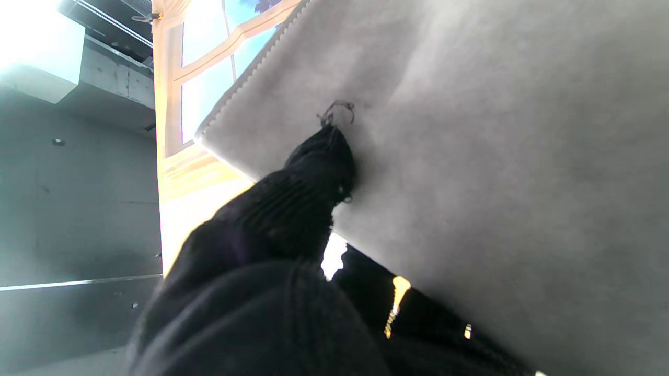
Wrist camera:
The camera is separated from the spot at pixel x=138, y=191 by 2.33 meters.
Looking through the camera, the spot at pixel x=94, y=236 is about 1.95 meters away.
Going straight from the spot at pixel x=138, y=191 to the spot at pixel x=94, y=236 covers 0.49 meters.
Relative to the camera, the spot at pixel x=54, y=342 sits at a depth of 1.60 meters.
